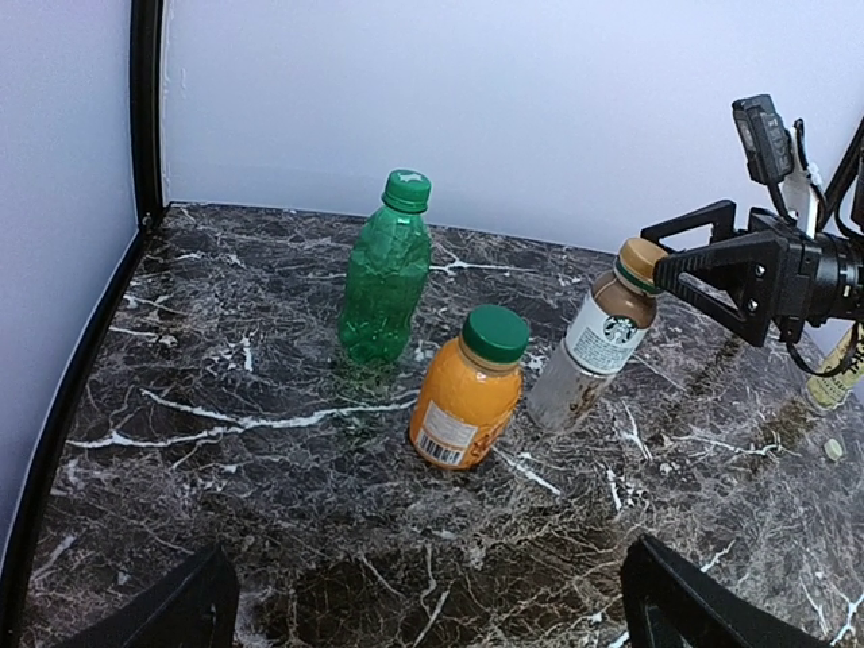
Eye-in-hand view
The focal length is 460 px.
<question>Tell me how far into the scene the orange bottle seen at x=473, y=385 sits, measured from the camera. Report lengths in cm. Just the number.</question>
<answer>27.4</answer>
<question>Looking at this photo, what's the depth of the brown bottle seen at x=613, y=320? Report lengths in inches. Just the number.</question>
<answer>11.6</answer>
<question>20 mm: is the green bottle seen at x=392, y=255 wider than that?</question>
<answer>yes</answer>
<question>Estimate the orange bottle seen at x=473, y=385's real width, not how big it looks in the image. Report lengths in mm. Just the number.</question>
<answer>61</answer>
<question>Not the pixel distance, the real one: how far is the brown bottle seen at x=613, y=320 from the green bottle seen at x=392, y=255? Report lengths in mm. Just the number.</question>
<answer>158</answer>
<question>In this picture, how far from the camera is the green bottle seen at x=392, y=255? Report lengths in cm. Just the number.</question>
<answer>31.5</answer>
